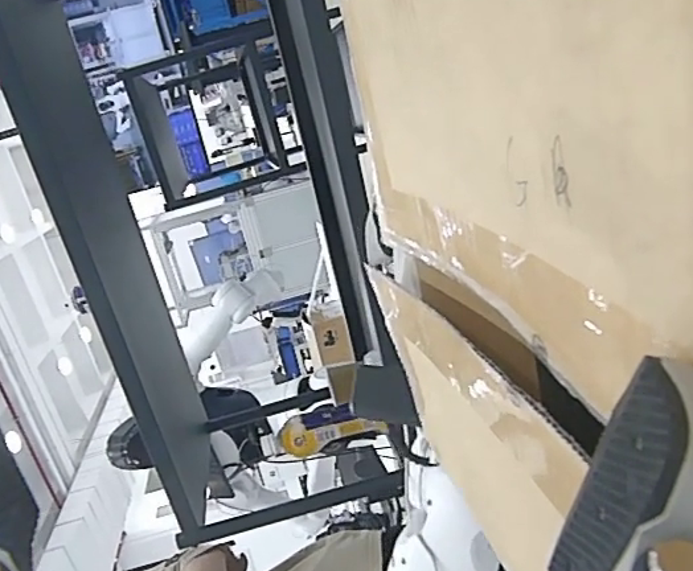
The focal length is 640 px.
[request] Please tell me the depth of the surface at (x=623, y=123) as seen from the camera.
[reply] 102 mm.
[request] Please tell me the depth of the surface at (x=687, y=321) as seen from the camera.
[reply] 98 mm.
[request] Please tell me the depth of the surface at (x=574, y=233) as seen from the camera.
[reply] 128 mm.
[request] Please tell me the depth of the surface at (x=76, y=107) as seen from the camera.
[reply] 845 mm.
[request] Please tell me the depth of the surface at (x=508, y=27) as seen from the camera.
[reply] 133 mm.
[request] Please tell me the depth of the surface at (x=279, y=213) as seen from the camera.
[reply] 3588 mm.
